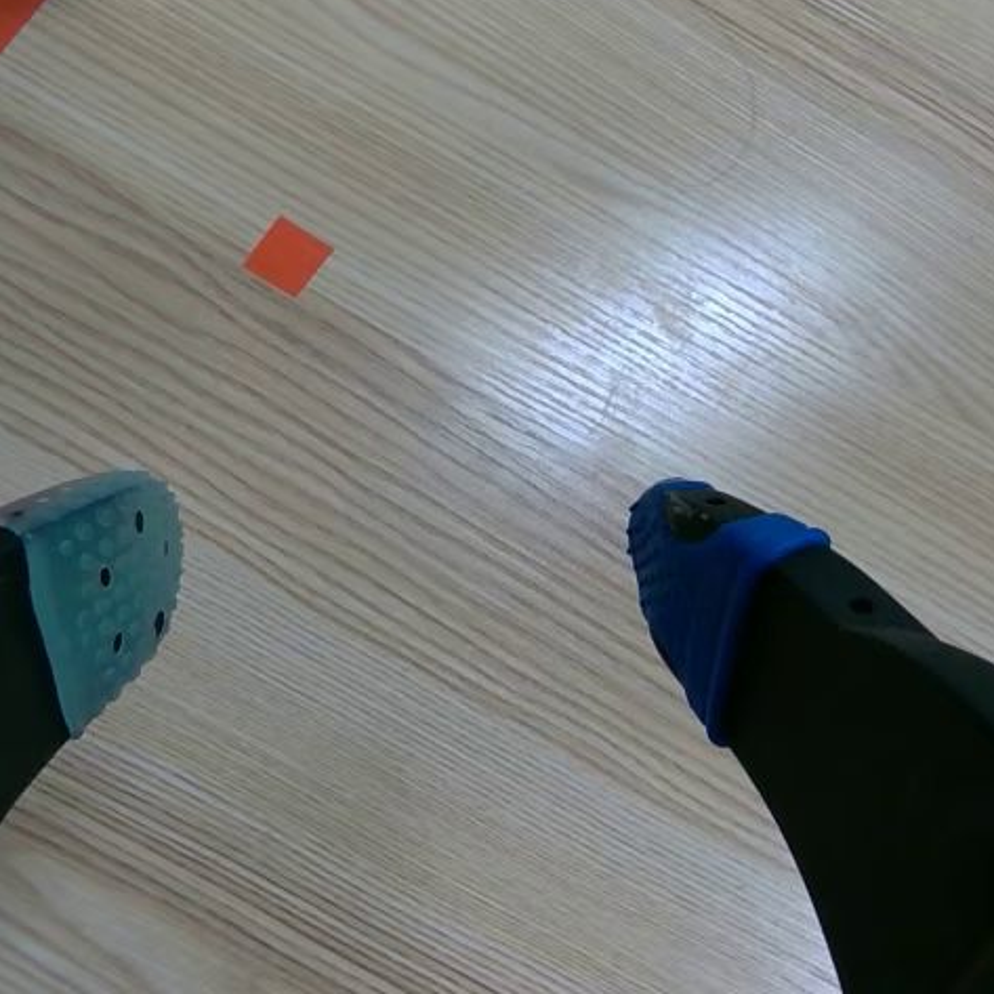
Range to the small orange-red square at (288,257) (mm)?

254

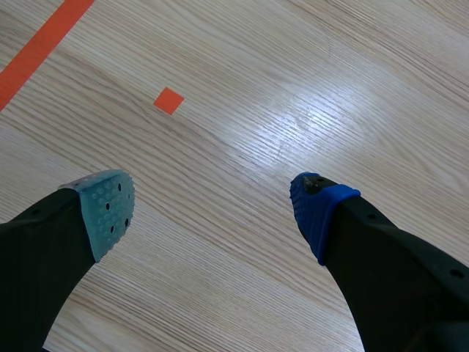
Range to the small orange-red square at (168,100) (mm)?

256

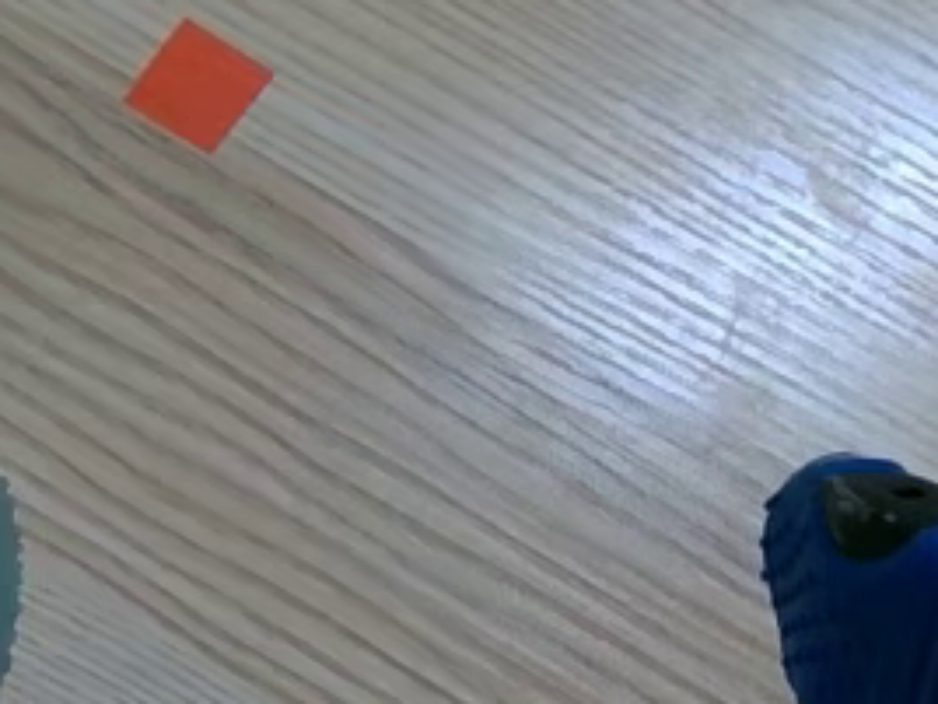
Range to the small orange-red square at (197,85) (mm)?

254

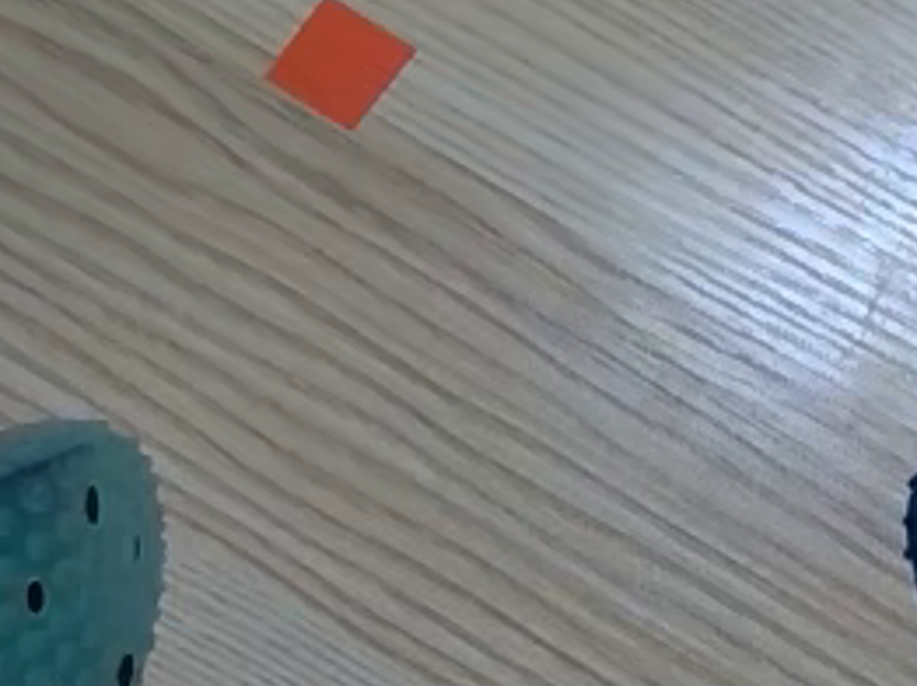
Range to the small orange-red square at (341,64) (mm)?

254

